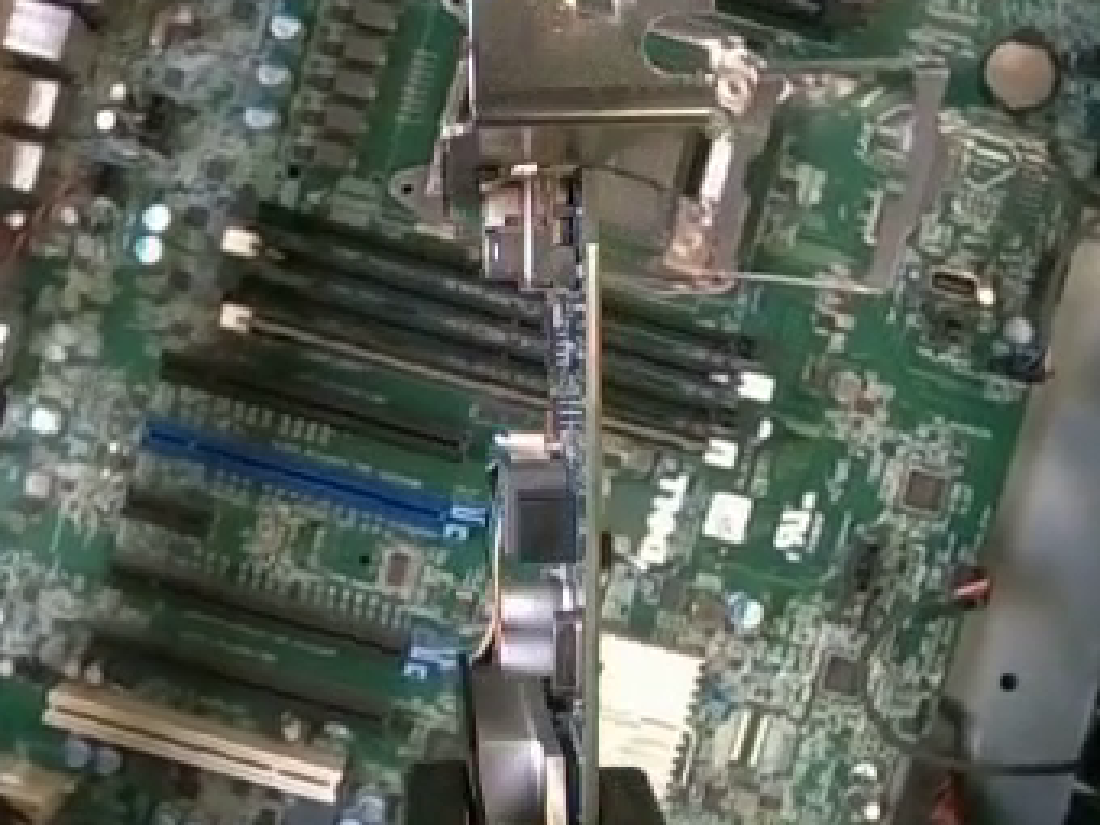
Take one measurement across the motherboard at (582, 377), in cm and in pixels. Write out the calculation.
True size: about 28.8 cm
Opposite edges: (33, 238), (1002, 483)
Apparent size = sqrt((1002 - 33)^2 + (483 - 238)^2) = 999 px
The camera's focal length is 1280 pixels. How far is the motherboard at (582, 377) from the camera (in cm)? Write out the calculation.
Depth = focal length * true size / apparent size = 1280 * 28.8 / 999 = 36.9 cm
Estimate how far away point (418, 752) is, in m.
0.368
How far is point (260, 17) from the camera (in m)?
0.363
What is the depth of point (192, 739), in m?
0.358
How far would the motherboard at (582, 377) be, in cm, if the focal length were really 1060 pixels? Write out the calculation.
Depth = focal length * true size / apparent size = 1060 * 28.8 / 999 = 30.6 cm
